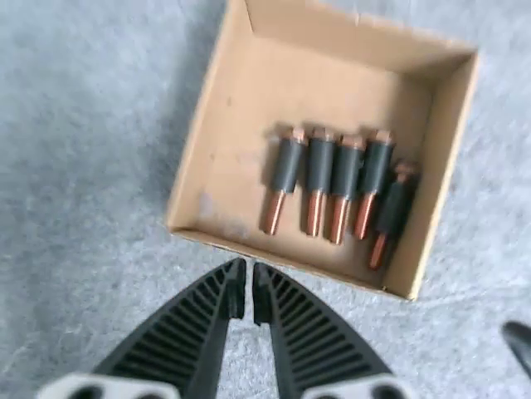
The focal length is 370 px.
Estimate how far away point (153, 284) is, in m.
0.263
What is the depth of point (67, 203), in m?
0.270
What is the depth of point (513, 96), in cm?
26.8
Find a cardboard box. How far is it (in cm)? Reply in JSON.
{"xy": [237, 150], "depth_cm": 26.7}
